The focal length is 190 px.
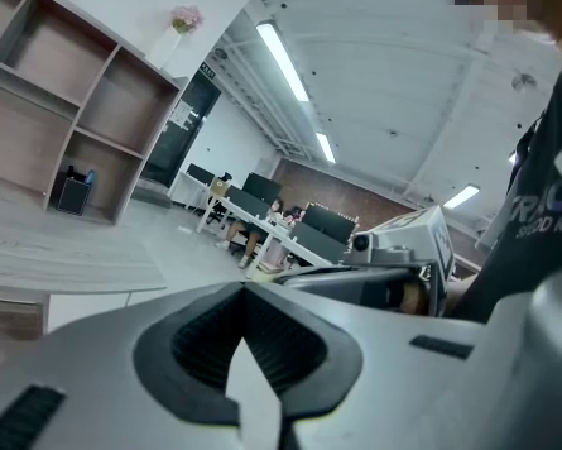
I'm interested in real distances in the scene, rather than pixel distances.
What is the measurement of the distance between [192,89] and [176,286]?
3.13 meters

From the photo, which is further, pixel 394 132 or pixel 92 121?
pixel 394 132

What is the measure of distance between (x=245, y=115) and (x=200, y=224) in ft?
8.59

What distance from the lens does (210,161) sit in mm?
3539

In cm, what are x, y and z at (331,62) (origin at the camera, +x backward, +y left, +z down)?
(-163.7, -64.2, -171.2)

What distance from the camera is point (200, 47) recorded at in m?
0.48

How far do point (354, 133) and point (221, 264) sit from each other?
2.92m

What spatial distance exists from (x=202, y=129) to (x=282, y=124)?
161.1 cm

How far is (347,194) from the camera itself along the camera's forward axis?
4562 millimetres

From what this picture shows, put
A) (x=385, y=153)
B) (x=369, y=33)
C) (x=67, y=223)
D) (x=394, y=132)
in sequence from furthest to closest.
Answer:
(x=385, y=153)
(x=394, y=132)
(x=369, y=33)
(x=67, y=223)

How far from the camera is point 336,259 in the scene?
1.96m

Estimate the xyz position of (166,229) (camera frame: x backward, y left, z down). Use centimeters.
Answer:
(-223.1, 150.0, 10.1)

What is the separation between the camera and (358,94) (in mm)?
1999

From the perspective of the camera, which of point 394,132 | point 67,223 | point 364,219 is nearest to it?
point 67,223

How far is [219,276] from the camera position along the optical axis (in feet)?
6.52

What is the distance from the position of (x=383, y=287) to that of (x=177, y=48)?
0.82 m

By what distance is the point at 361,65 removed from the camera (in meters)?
1.51

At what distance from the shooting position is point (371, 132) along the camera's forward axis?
8.852 feet

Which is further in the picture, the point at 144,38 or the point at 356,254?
the point at 144,38

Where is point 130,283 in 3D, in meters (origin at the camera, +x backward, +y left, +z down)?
(-0.329, 0.312, 0.141)

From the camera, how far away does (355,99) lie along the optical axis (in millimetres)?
2120

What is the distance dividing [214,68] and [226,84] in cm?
34.6

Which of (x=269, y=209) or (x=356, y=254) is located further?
(x=269, y=209)
